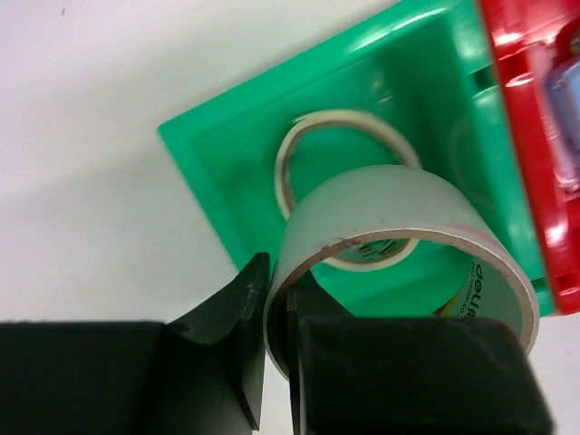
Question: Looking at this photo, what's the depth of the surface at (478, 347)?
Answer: The distance from the camera to the surface at (478, 347) is 0.033 m.

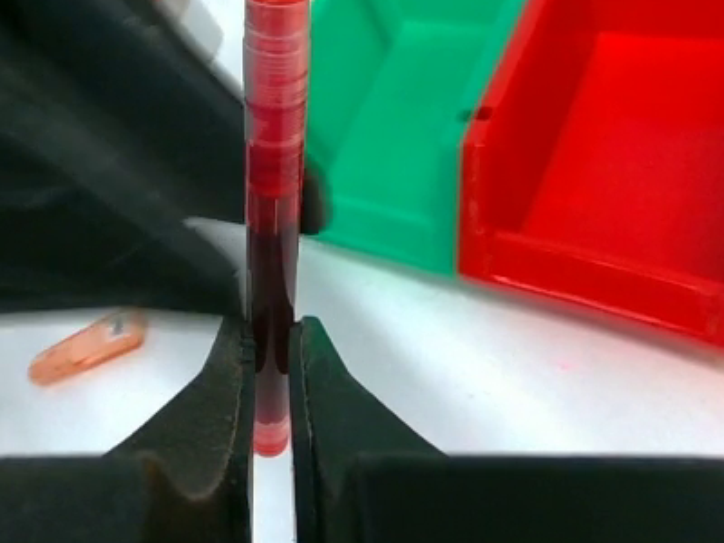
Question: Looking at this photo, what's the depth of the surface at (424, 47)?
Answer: The distance from the camera to the surface at (424, 47) is 0.441 m.

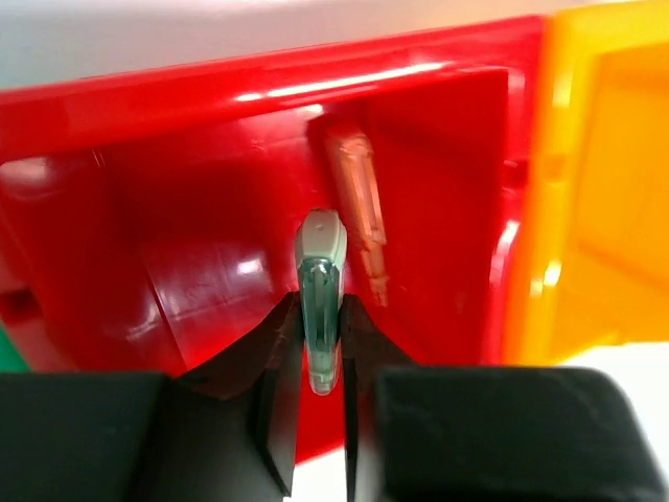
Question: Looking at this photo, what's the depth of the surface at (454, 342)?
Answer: The distance from the camera to the surface at (454, 342) is 0.146 m.

